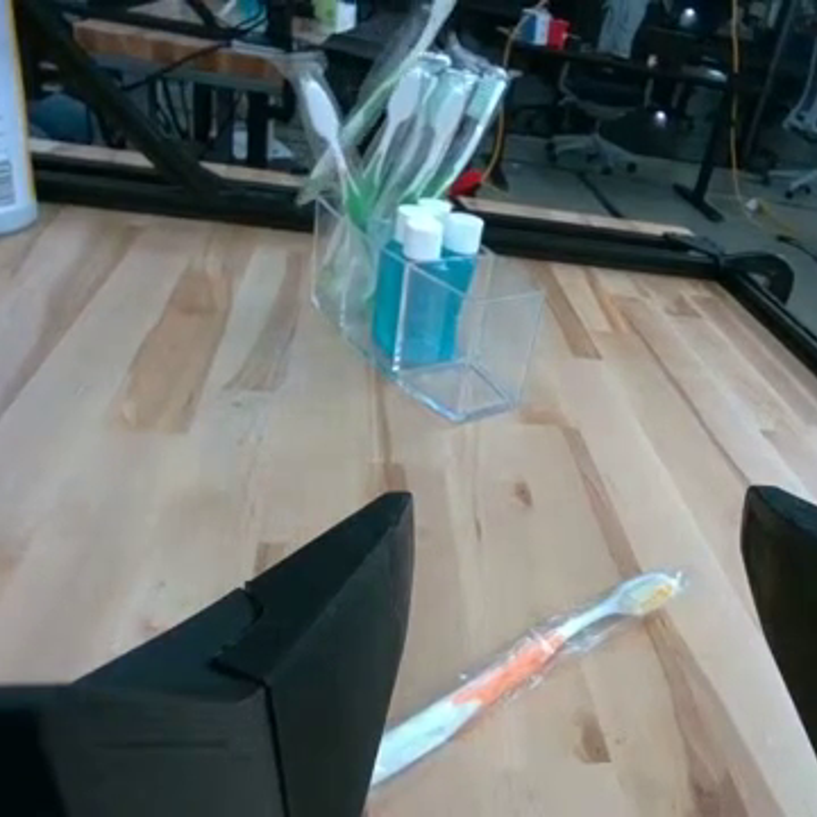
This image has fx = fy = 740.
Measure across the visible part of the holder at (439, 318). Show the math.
Actual size ≈ 16.0 cm
Edges: (313, 287), (530, 354)
Size in the image = √((530 − 313)² + (354 − 287)²) = 227 px
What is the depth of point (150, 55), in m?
1.447
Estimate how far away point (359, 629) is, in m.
0.082
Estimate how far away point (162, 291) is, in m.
0.510
